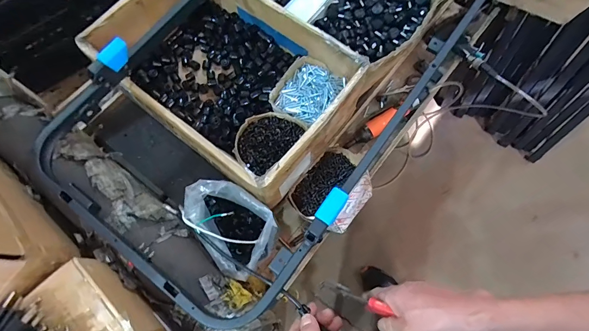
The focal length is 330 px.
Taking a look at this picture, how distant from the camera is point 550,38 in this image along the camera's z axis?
3.933 feet

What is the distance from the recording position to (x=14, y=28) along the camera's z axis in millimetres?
1511

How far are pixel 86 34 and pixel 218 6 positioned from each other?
1.077ft

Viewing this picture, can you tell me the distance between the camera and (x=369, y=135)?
2.671 ft

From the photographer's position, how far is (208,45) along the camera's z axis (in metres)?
0.874

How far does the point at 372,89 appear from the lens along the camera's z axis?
33.60 inches

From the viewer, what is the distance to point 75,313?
45.3 cm

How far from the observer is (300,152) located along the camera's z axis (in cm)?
62.5

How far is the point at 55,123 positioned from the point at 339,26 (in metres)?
0.658

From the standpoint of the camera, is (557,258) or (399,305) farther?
(557,258)

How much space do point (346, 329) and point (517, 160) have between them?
1.074 m

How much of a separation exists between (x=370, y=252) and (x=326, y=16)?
3.103 ft

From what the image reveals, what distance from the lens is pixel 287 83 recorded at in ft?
2.579

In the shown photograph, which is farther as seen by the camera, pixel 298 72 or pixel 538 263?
pixel 538 263

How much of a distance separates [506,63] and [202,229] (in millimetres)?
1334

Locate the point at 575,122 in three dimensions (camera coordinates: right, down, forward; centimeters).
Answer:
(114.9, -17.5, 136.4)

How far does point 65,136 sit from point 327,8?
0.674 meters

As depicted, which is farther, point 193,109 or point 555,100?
point 555,100

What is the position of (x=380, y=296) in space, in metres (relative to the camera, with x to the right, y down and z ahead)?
(0.128, 0.194, 0.493)

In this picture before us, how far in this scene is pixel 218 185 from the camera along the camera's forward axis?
0.621 m

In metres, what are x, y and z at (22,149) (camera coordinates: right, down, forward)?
(-0.479, -0.028, 0.587)

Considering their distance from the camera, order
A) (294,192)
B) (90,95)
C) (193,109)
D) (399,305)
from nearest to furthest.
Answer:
(399,305) < (90,95) < (294,192) < (193,109)

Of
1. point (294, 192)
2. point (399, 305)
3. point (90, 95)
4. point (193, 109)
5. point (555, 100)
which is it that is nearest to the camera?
point (399, 305)
